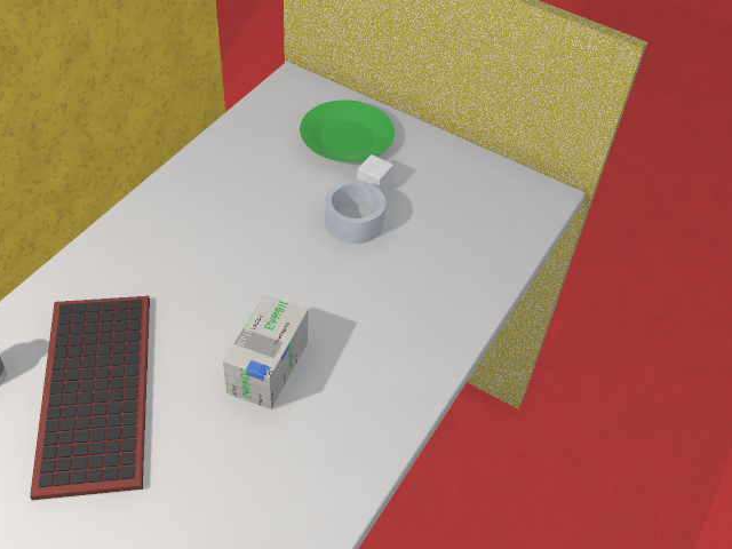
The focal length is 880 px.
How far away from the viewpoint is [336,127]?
1.56m

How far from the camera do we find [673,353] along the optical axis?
2157 millimetres

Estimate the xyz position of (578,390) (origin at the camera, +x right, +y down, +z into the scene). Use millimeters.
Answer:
(506, 277, 2073)

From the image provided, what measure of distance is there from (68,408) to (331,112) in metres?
0.70

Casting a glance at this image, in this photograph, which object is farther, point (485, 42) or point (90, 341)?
point (485, 42)

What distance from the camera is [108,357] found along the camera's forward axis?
1.21 metres

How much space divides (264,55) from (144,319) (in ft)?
5.82

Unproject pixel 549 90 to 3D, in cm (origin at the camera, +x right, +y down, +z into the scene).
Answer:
(29.7, -29.8, 141.0)

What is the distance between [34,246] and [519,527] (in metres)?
1.11

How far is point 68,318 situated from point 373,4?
0.72 m

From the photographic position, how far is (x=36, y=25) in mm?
1343

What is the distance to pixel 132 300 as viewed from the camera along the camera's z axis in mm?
1272

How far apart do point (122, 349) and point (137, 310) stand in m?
0.07

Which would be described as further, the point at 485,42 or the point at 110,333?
the point at 485,42

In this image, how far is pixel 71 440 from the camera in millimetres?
1123

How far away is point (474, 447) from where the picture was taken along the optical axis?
6.428 ft

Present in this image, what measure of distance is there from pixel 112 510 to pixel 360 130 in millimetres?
781

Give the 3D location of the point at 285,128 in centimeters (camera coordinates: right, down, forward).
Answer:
(-14.2, -25.7, 155.8)

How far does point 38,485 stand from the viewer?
1.08 m

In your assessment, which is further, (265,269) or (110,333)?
(265,269)

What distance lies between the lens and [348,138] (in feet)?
5.07
